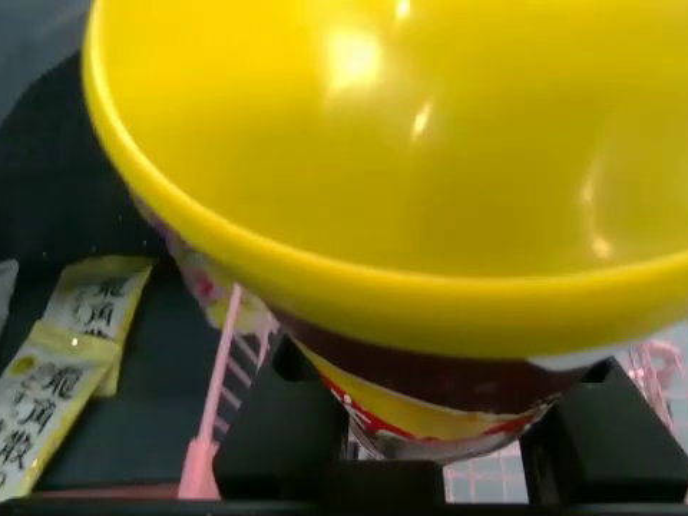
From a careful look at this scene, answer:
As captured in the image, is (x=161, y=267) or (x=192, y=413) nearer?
(x=192, y=413)

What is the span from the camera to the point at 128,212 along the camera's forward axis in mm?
618

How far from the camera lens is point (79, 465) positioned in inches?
21.26

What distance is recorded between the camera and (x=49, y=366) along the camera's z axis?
59.4cm

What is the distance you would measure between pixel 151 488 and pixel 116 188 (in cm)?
33.5

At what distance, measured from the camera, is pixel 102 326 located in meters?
0.615

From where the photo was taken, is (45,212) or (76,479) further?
(45,212)

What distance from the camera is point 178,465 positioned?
20.38 inches

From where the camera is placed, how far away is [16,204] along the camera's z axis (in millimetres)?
616

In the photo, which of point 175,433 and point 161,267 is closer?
point 175,433

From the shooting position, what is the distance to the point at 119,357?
594 mm

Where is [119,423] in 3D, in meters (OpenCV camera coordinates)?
(-0.251, 0.187, 0.559)

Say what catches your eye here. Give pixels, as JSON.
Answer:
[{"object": "yellow lid", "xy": [472, 158]}]

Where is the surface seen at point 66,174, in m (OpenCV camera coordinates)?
(-0.313, -0.095, 0.569)

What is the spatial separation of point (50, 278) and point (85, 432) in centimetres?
25.3

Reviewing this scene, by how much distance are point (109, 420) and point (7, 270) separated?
29.3 cm

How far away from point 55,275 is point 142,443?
1.011ft

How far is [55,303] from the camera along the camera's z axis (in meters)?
0.654
